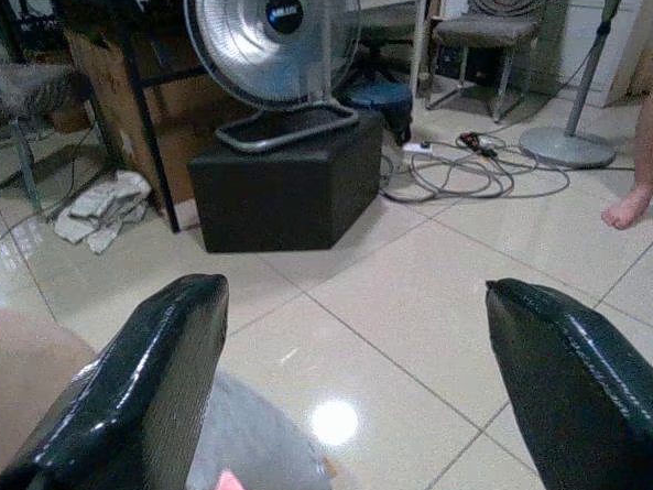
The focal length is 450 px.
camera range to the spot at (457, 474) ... 79.0 cm
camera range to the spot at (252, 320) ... 106.9 cm
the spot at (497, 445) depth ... 83.2 cm
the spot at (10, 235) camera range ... 135.5 cm
